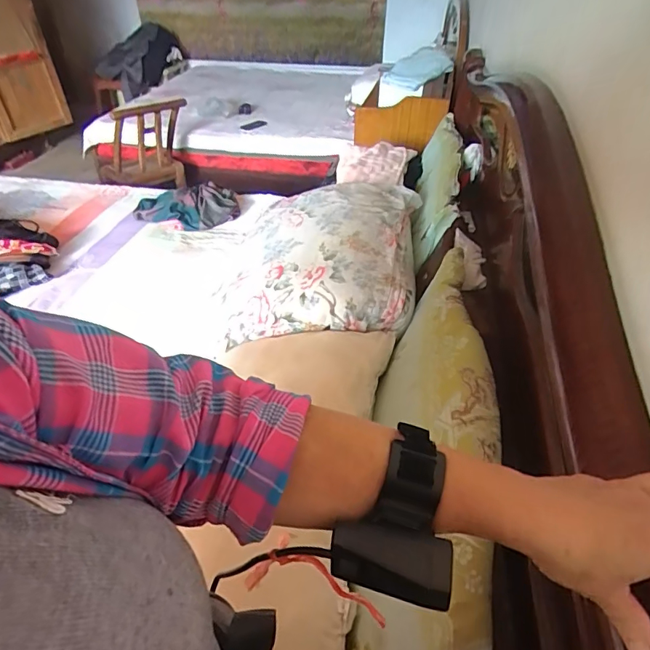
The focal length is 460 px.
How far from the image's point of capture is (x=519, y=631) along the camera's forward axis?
1.626ft

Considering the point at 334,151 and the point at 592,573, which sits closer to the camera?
the point at 592,573

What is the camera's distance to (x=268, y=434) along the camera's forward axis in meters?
0.285

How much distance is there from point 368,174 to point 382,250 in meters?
0.455

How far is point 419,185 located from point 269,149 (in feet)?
4.771

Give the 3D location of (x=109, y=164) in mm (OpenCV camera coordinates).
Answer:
(-1198, -891, 2555)

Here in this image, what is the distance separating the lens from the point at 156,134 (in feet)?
8.093

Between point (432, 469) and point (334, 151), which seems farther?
point (334, 151)

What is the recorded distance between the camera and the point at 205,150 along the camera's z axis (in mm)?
2570

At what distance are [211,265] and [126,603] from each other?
1.508 metres

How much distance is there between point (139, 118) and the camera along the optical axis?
2404 millimetres

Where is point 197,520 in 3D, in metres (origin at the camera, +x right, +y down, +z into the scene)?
(-0.082, 0.126, 0.297)

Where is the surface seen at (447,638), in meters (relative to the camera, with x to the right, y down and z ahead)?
(0.114, 0.292, 0.429)

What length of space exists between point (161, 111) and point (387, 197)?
5.819 feet

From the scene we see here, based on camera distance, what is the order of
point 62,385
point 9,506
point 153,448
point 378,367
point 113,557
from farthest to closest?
point 378,367 → point 153,448 → point 62,385 → point 113,557 → point 9,506

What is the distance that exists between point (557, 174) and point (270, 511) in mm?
672

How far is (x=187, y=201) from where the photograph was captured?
69.07 inches

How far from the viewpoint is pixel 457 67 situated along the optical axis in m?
1.656

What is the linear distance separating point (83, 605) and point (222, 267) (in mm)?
1499

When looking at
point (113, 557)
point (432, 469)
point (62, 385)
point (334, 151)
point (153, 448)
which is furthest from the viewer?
point (334, 151)

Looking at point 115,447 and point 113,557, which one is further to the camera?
point 115,447

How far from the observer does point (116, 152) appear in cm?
254.4

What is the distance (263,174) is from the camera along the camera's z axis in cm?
254.9
